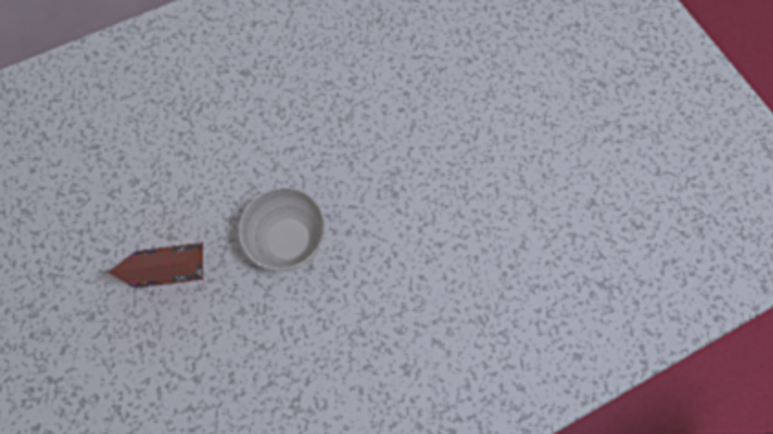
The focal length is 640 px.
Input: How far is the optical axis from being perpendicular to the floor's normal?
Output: 72 deg.
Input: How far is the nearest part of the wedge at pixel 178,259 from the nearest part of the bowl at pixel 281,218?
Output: 0.049 metres.
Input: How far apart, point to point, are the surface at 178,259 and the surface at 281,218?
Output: 0.120 metres.
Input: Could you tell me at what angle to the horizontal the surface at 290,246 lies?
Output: 1 deg.
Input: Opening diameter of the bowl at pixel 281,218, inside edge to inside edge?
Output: 0.085 metres.
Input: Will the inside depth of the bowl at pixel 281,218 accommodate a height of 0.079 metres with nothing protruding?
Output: No.
